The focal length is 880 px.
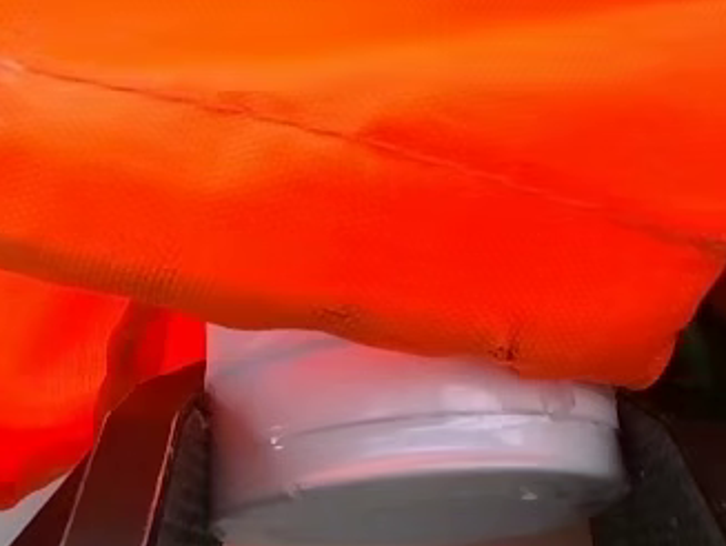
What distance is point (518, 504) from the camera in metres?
0.075

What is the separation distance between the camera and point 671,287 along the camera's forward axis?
6.6cm

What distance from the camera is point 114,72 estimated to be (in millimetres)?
64

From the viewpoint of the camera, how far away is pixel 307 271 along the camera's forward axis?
0.063 m

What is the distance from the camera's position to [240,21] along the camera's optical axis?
6.7 cm

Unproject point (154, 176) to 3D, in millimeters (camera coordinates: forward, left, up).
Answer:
(62, 15, 7)

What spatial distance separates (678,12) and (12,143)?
49mm

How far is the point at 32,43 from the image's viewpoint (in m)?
0.065

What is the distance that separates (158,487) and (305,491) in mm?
11

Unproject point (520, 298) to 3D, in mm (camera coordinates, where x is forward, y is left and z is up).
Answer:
(65, -11, -2)

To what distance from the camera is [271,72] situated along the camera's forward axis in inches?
2.55

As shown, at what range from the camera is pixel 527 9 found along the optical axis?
0.069m

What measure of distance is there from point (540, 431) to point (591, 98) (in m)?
0.024

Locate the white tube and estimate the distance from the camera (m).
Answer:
(394,438), 0.065 m
